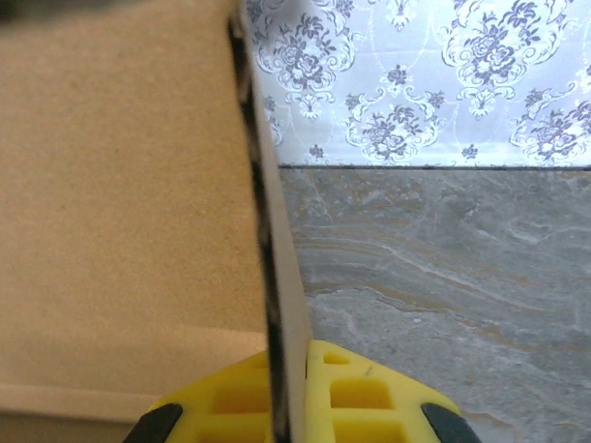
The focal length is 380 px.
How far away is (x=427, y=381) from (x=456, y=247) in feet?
0.300

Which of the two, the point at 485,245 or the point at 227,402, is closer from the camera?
the point at 227,402

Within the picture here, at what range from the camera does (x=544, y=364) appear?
20.1 cm

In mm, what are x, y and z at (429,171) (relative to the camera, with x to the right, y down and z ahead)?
(105, -39, 294)

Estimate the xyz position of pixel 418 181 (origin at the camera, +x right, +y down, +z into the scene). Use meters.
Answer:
(0.094, -0.031, 0.290)

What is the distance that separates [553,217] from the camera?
0.255 metres

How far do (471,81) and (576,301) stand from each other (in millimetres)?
147

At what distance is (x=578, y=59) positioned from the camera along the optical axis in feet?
0.720

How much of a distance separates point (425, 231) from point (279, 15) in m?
0.168

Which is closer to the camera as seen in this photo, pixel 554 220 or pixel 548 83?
pixel 548 83

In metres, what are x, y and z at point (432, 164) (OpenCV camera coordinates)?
(0.108, -0.045, 0.297)

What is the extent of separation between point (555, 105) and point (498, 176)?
0.059m

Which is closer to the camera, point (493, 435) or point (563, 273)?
point (493, 435)

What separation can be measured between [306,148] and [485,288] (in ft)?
0.538

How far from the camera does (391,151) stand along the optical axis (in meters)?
0.293

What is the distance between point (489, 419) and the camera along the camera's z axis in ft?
0.620

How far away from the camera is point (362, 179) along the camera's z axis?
298mm

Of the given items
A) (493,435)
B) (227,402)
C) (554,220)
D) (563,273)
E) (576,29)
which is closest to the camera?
(227,402)

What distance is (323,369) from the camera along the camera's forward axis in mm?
77

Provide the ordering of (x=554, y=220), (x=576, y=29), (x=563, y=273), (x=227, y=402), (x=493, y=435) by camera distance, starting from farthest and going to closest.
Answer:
(x=554, y=220), (x=563, y=273), (x=576, y=29), (x=493, y=435), (x=227, y=402)

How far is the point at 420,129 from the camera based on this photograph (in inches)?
10.74

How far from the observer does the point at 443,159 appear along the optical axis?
11.47 inches

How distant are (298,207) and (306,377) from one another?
22.0cm
